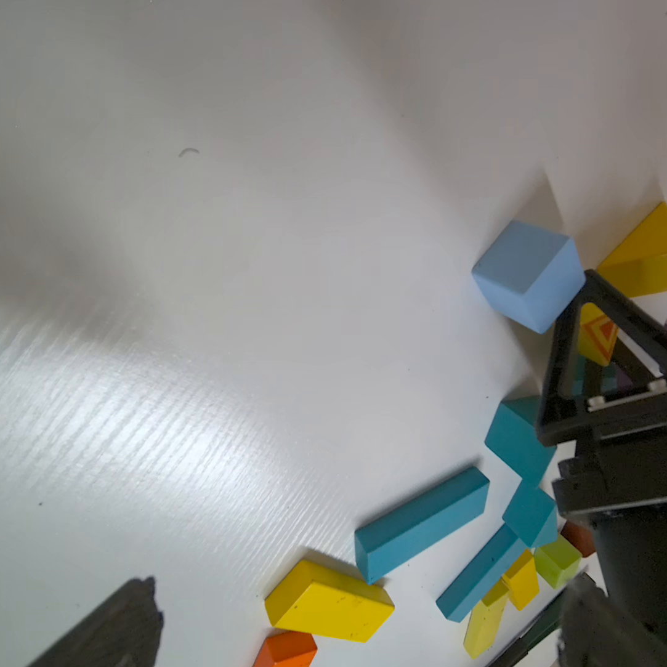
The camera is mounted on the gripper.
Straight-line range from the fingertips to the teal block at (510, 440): 7 in.
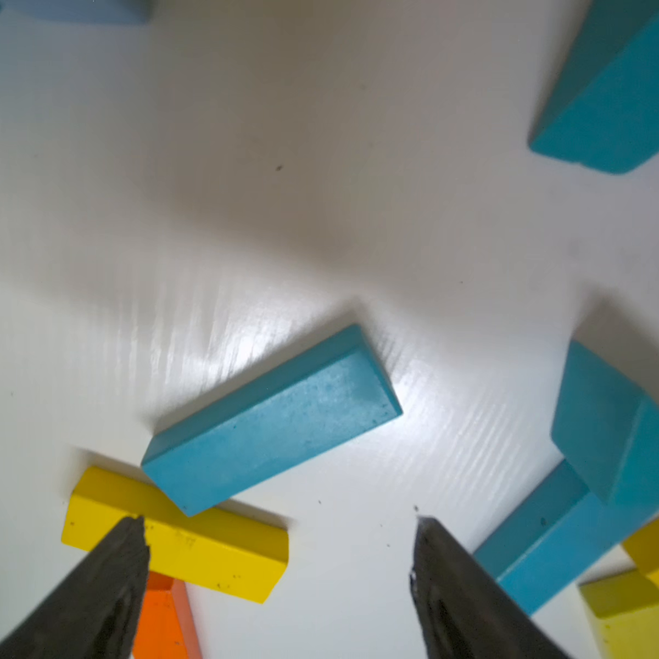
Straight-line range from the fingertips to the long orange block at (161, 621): 5 in.
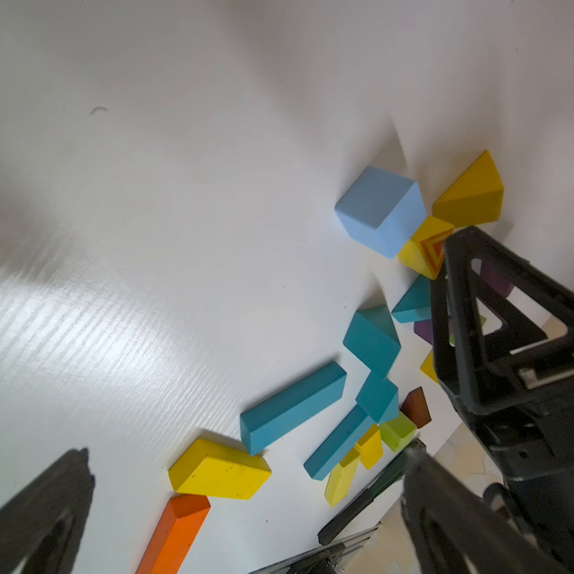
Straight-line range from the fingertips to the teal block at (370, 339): 6 in.
